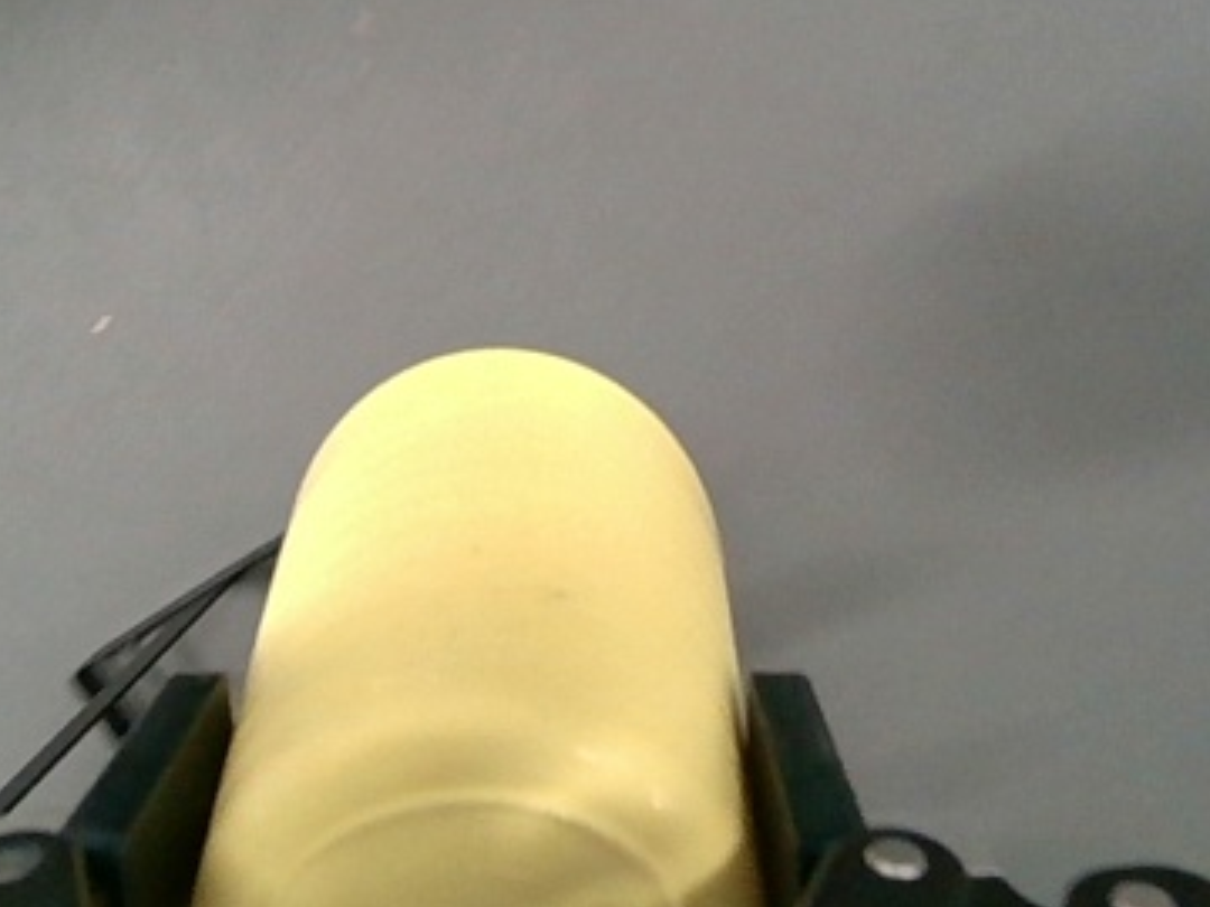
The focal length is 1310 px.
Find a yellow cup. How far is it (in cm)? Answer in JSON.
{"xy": [482, 851], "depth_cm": 11.2}
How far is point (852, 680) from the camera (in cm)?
38.5
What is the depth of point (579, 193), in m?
0.37
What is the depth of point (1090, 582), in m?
0.37
